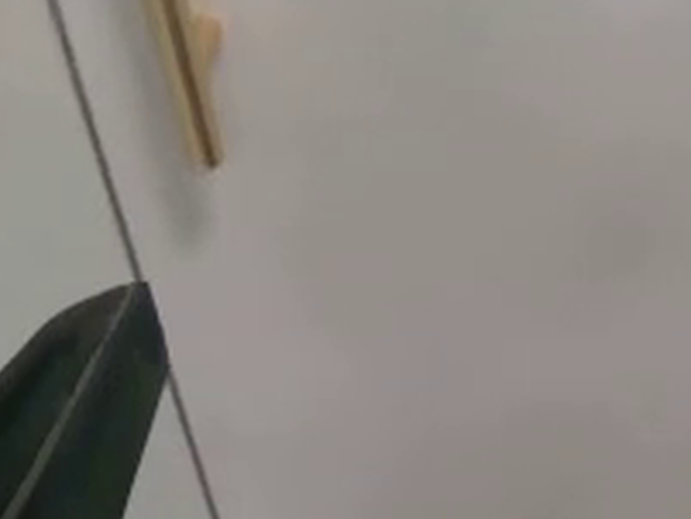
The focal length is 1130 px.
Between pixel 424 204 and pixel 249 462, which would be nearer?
pixel 424 204

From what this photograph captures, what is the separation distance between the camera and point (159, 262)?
0.356 metres

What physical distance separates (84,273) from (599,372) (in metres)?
0.169

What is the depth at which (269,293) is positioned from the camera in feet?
1.183

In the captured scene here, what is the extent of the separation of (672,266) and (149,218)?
0.520 ft

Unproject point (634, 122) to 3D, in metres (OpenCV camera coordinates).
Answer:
(0.081, -0.038, 0.309)

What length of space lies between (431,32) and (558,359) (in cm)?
12.6

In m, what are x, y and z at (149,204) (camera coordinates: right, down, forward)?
(-0.056, -0.015, 0.343)

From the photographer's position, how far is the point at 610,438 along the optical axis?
15.40 inches

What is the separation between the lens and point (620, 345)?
36.2cm

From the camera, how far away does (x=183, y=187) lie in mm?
337

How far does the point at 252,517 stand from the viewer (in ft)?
1.428

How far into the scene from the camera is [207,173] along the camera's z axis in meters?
0.333

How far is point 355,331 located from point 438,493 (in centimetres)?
8.7

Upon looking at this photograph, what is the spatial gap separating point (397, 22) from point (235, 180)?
69 millimetres

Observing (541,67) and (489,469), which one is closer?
(541,67)

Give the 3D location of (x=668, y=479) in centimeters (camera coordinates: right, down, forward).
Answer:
(12.1, 8.2, 40.4)

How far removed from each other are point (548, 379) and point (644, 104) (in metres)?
0.110

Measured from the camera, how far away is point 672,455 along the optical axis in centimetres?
39.6

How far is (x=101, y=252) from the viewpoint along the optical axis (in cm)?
35.6
